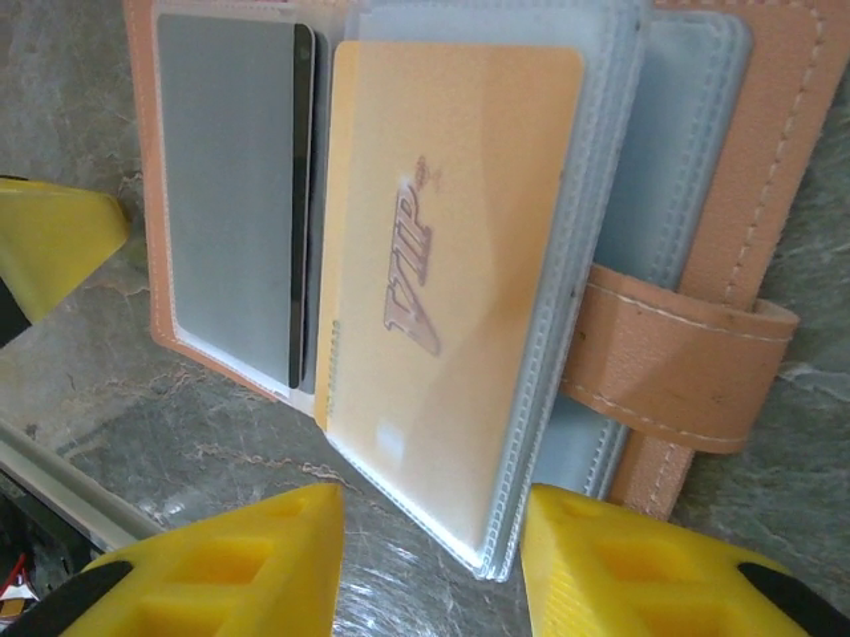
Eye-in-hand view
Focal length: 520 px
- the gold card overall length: 8.2 cm.
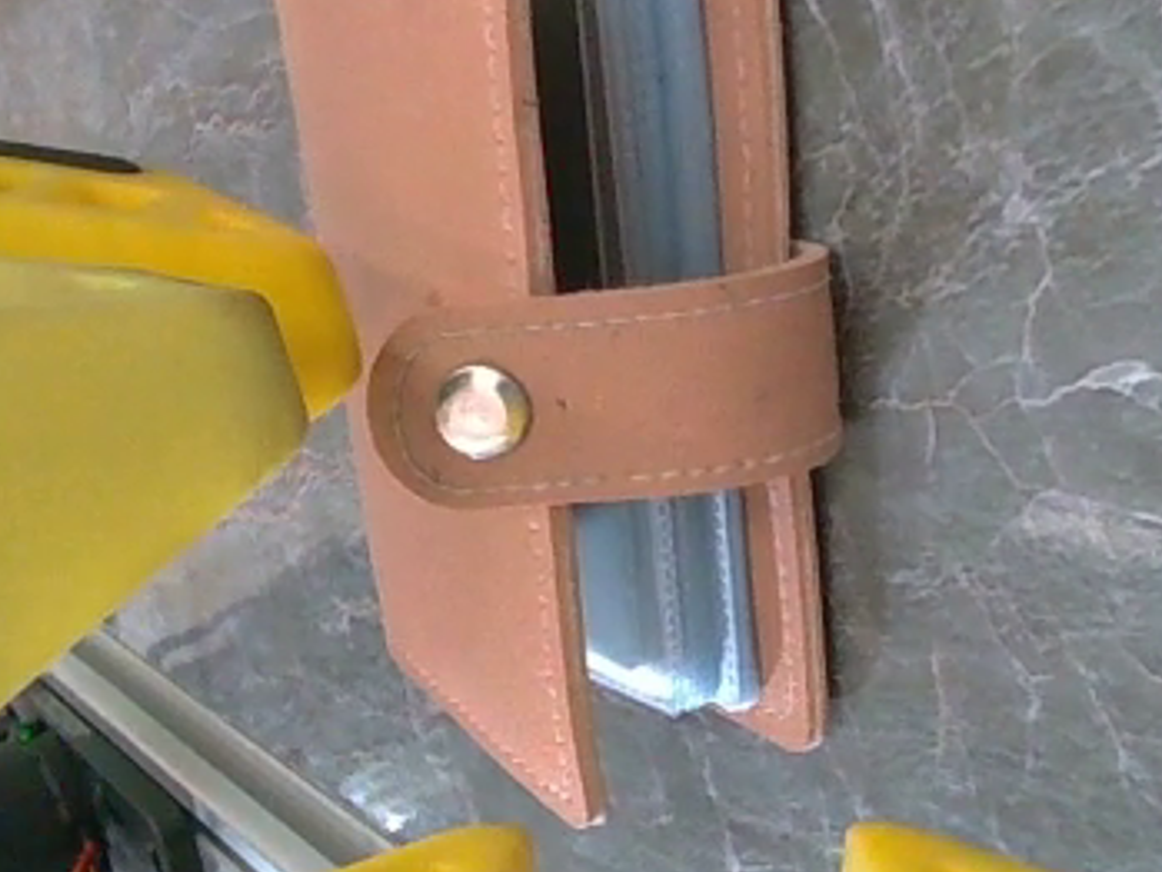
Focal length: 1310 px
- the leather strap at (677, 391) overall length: 4.9 cm.
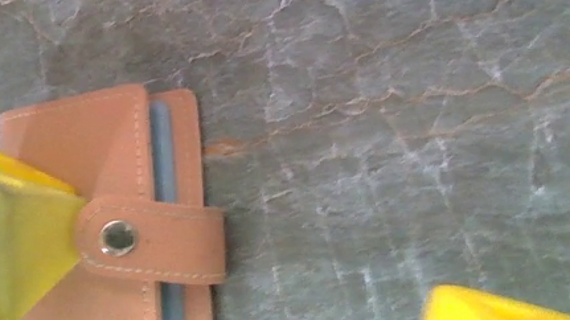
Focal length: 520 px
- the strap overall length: 4.4 cm.
